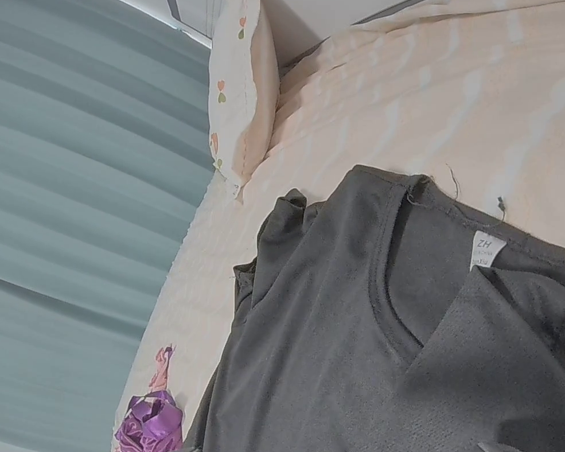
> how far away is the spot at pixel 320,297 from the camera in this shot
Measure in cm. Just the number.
22.1
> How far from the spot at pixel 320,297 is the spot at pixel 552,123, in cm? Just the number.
19.3
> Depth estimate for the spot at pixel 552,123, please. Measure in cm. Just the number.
12.8
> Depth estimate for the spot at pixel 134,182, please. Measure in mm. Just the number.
1495
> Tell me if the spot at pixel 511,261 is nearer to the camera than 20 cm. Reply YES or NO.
YES
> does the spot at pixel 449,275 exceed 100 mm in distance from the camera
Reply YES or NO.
YES
